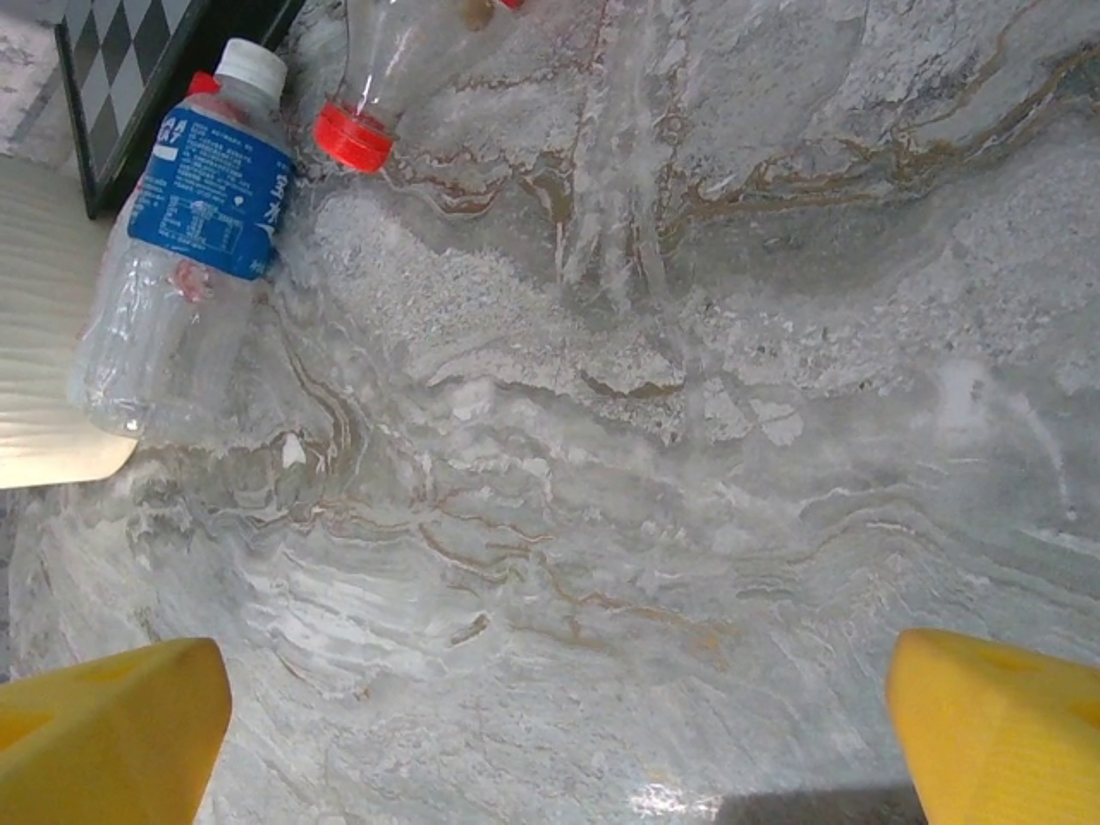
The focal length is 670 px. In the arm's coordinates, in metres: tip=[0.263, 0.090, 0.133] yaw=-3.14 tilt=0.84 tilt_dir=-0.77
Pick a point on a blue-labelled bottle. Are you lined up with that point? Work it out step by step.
Blue-labelled bottle: at (188, 241)
Going straight down, the gripper lands at: (826, 573)
Error right in the image ≈ -0.274 m
Error up in the image ≈ 0.147 m
Image right, in the arm's axes = (cos(yaw), sin(yaw)) = (cos(-3.14), sin(-3.14)) = (-1.000, -0.002)
Image up, in the arm's axes = (-sin(yaw), cos(yaw)) = (0.002, -1.000)
Move = error right × image right + error up × image up = -0.274 × (-1.000, -0.002) + 0.147 × (0.002, -1.000) = (0.274, -0.146) m
Goal = tip + move = (0.263, 0.090) + (0.274, -0.146) = (0.537, -0.056) m
Length of the move = √(0.274² + (-0.146)²) = 0.310 m
Lined up (within 0.02 m)? 0.310 ≥ 0.02, so no
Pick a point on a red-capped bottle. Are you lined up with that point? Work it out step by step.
Red-capped bottle: at (385, 69)
Going straight down, the gripper lands at: (826, 573)
Error right in the image ≈ -0.157 m
Error up in the image ≈ 0.201 m
Image right, in the arm's axes = (cos(yaw), sin(yaw)) = (cos(-3.14), sin(-3.14)) = (-1.000, -0.002)
Image up, in the arm's axes = (-sin(yaw), cos(yaw)) = (0.002, -1.000)
Move = error right × image right + error up × image up = -0.157 × (-1.000, -0.002) + 0.201 × (0.002, -1.000) = (0.157, -0.201) m
Goal = tip + move = (0.263, 0.090) + (0.157, -0.201) = (0.420, -0.111) m
Length of the move = √(0.157² + (-0.201)²) = 0.255 m
Lined up (within 0.02 m)? 0.255 ≥ 0.02, so no
